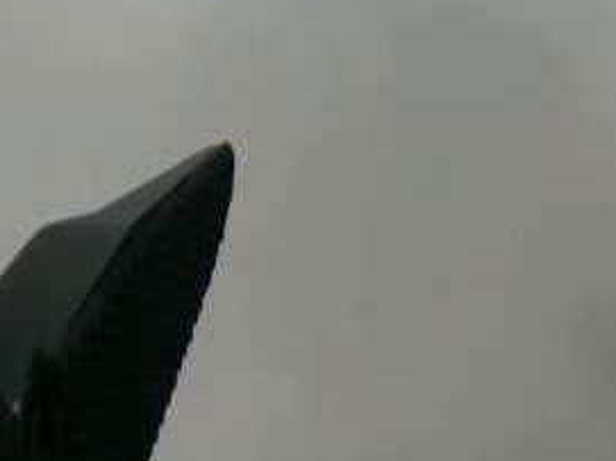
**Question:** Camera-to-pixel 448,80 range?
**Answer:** 48.1 centimetres

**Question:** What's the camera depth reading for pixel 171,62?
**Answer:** 51.7 centimetres

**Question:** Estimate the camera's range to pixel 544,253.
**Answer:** 50.2 centimetres

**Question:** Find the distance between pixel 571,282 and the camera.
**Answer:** 50.4 centimetres

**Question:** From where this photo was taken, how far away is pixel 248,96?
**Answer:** 51.3 centimetres

